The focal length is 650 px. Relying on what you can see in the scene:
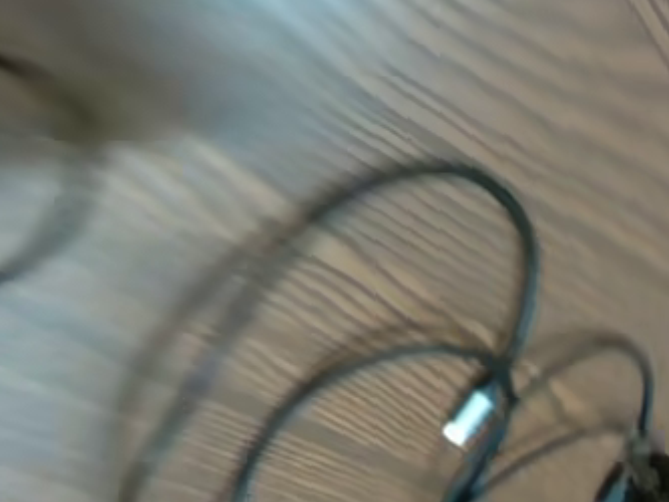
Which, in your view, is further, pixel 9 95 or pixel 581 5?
pixel 581 5

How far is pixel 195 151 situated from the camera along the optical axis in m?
0.191

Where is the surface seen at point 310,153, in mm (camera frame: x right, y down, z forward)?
(-8, -31, 206)

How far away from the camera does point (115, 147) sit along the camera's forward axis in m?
0.181

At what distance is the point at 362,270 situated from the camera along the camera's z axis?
0.238m

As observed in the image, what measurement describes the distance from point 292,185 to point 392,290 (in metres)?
0.063

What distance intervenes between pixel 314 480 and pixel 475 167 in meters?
0.153

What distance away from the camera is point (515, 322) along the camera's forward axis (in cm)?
28.5

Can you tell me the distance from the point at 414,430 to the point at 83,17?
21.9 cm

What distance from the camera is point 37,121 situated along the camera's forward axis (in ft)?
0.557

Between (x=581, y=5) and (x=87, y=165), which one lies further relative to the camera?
(x=581, y=5)

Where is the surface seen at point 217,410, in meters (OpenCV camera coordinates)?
(-0.044, 0.060, 0.245)

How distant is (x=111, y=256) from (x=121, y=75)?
5.6 cm

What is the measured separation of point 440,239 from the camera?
0.804ft

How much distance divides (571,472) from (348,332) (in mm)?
198

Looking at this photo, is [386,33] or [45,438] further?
[45,438]

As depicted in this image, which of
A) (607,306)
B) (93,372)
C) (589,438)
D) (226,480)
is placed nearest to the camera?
(93,372)

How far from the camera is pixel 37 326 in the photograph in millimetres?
199

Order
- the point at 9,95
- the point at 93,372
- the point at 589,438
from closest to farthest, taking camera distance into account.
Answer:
the point at 9,95, the point at 93,372, the point at 589,438

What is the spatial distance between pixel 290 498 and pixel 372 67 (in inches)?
7.48

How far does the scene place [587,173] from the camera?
25.6cm

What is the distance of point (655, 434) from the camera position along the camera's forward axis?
384 millimetres

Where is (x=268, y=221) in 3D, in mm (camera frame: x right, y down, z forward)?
(-22, -10, 212)
